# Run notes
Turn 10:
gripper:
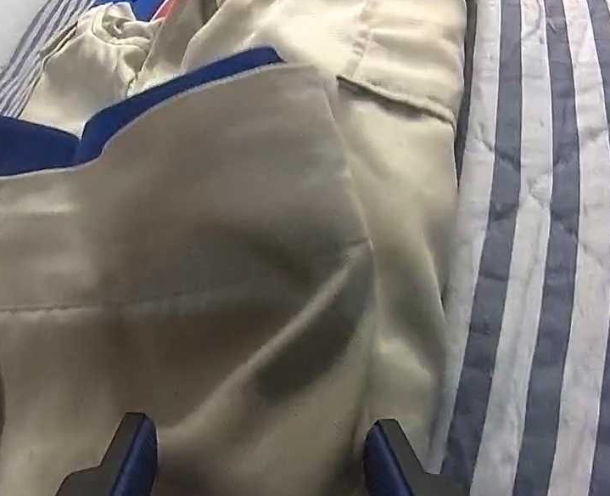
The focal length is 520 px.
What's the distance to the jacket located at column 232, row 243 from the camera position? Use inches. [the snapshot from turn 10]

about 4.9 inches

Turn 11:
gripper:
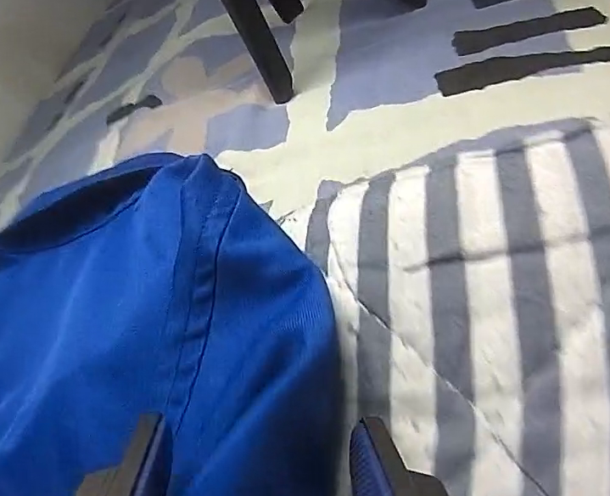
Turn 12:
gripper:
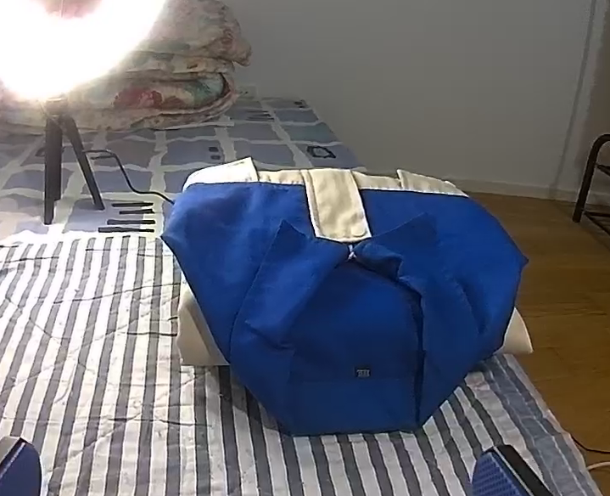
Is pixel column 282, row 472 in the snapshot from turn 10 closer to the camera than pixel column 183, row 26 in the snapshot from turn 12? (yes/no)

yes

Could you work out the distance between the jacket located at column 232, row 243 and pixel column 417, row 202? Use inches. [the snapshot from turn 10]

about 2.4 inches

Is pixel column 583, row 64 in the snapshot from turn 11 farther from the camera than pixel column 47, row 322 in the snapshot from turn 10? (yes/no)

yes

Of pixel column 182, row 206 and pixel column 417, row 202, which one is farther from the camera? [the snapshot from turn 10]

pixel column 417, row 202

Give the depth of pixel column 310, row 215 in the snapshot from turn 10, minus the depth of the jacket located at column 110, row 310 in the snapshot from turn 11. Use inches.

-2.0 inches

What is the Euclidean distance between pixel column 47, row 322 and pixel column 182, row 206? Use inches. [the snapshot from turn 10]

about 2.1 inches

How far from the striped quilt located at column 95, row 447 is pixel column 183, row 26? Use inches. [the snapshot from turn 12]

about 39.0 inches

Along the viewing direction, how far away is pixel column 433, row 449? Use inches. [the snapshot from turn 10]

about 5.5 inches

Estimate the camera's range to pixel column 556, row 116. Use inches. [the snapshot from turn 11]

about 6.3 inches

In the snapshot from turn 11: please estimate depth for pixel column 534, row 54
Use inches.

about 7.2 inches

